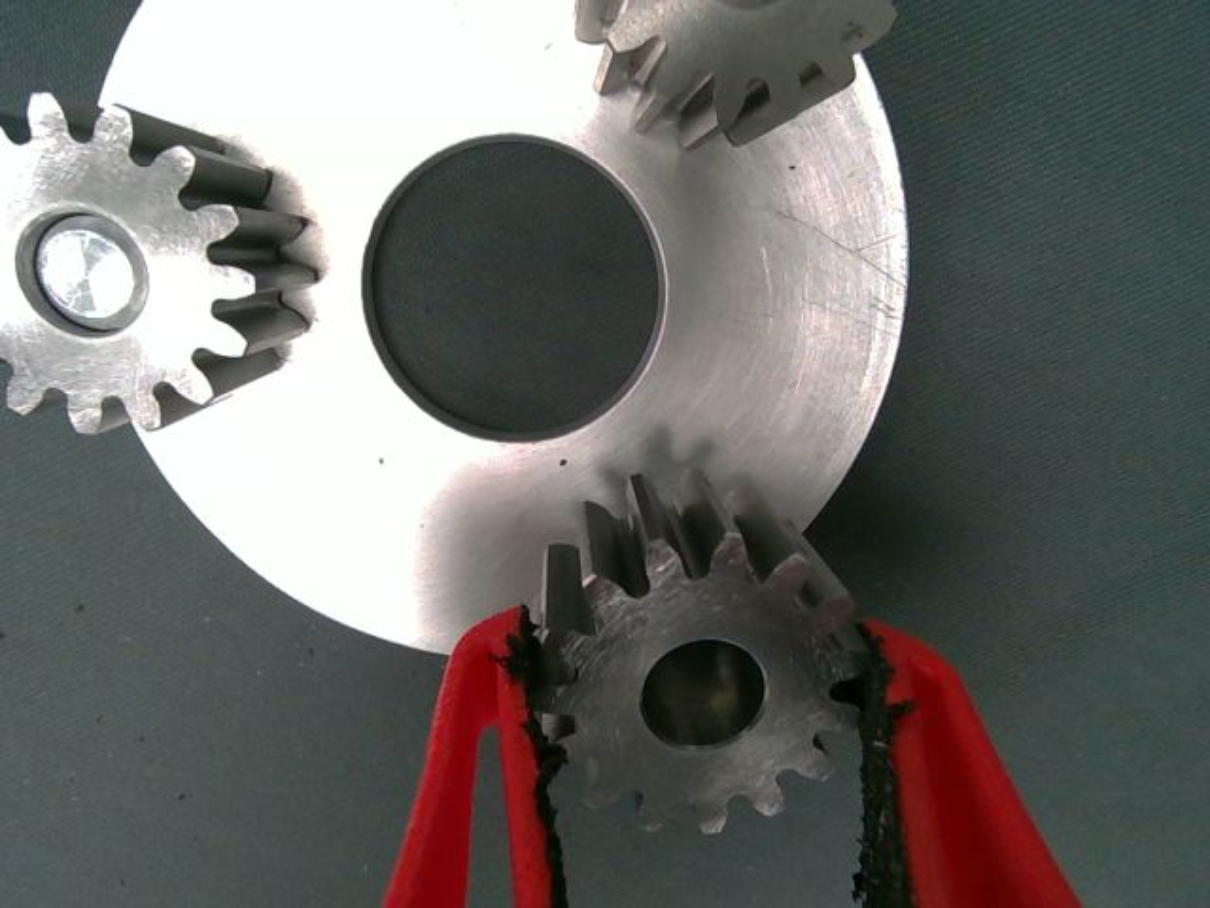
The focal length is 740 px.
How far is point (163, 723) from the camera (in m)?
0.142
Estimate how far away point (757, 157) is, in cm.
12.0
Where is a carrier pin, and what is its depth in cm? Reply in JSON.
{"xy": [86, 271], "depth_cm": 9.1}
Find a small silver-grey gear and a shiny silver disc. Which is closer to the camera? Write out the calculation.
Small silver-grey gear: at (691, 691), depth ≈ 9.3 cm
Shiny silver disc: at (795, 362), depth ≈ 13.0 cm
Compare the depths: 9.3 < 13.0
Closer: small silver-grey gear
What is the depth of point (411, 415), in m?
0.125
